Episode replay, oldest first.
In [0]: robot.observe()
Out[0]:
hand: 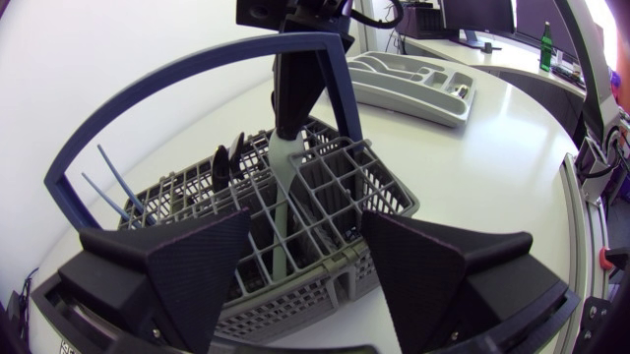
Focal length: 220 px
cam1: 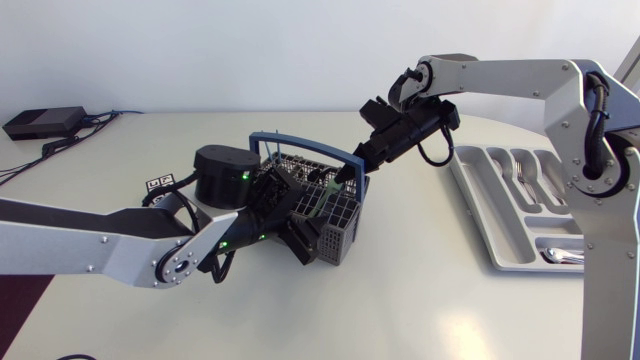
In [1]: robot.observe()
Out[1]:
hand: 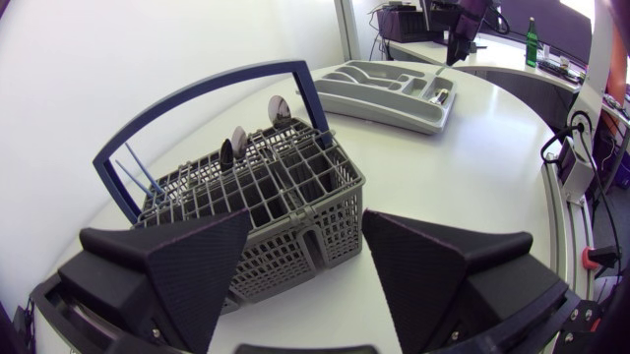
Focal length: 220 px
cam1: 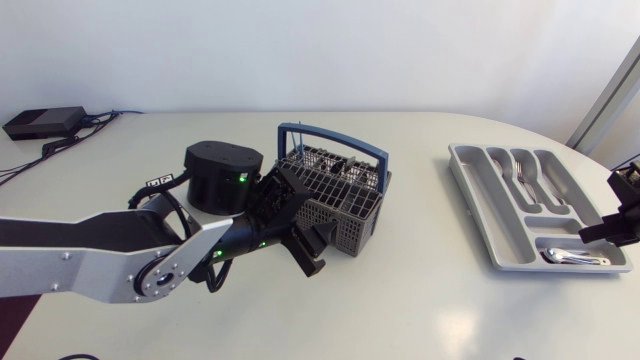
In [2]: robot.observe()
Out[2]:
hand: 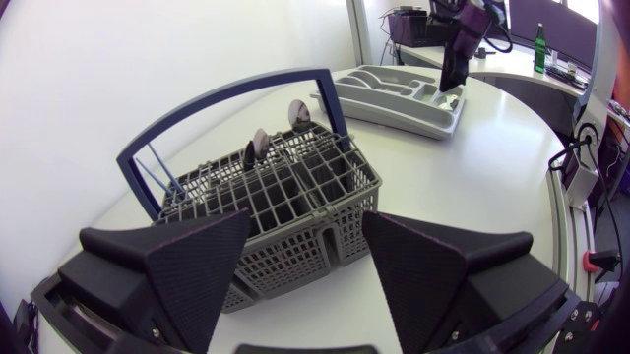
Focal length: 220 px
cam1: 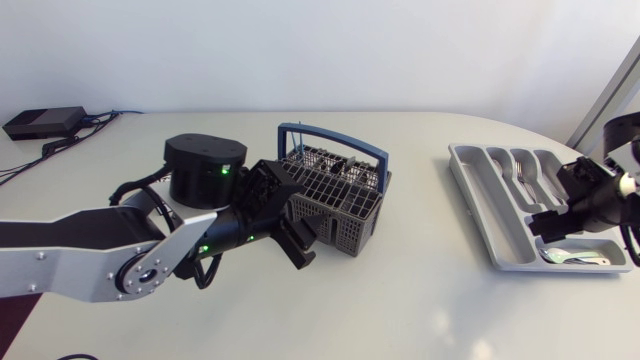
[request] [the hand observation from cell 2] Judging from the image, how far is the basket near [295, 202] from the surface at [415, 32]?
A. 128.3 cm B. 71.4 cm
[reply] A. 128.3 cm
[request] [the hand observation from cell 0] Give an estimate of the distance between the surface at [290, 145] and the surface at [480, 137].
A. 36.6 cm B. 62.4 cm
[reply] A. 36.6 cm
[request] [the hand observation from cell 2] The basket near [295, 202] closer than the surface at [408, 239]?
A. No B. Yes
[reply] A. No
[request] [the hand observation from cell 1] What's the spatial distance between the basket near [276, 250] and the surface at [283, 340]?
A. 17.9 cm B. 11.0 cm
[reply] B. 11.0 cm
